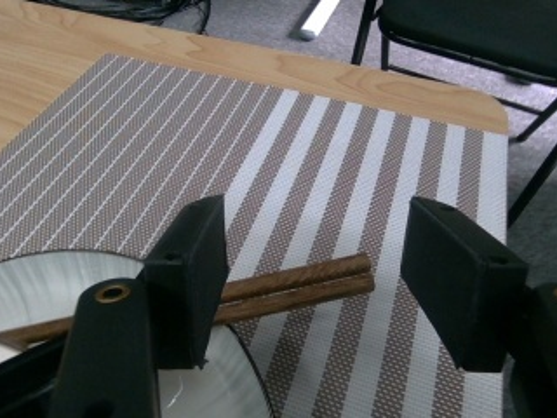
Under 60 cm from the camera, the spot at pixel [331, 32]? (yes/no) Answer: No
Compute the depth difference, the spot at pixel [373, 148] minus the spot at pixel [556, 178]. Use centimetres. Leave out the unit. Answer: -75.2
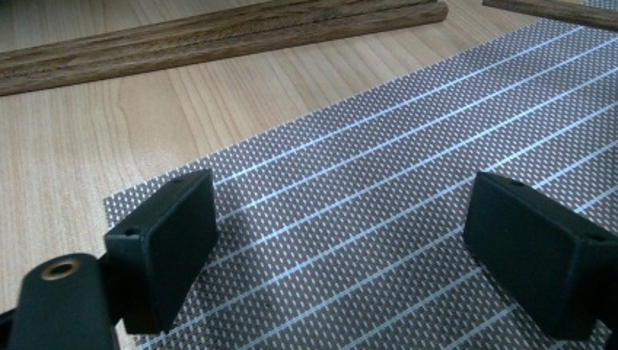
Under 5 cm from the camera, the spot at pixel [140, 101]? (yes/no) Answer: No
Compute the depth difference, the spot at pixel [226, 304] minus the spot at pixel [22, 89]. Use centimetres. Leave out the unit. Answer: -3.7
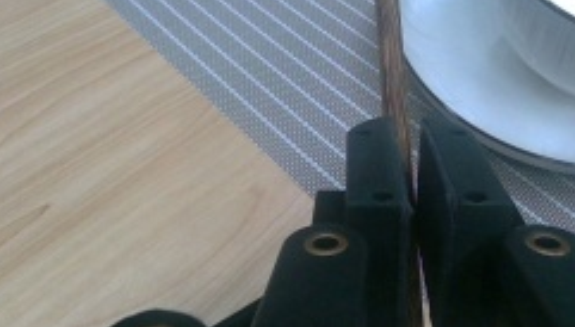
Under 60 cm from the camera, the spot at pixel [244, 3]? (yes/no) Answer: Yes
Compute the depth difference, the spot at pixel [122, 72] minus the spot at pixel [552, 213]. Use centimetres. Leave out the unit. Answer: 7.6
